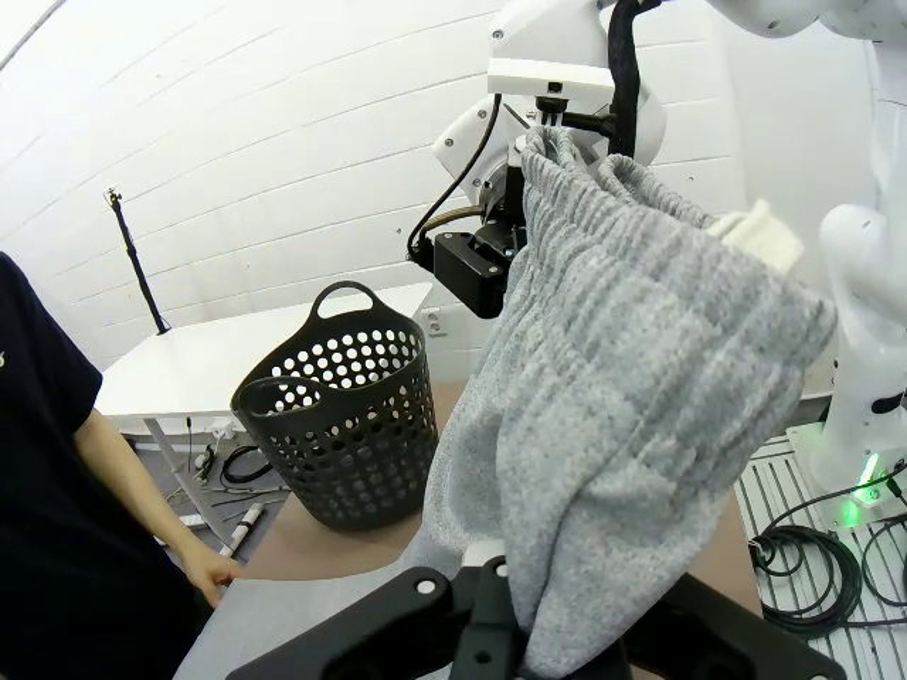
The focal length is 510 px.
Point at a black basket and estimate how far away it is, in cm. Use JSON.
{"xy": [335, 404], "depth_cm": 49.7}
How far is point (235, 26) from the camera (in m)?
1.487
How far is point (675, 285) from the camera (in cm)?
6.7
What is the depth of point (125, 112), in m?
1.698
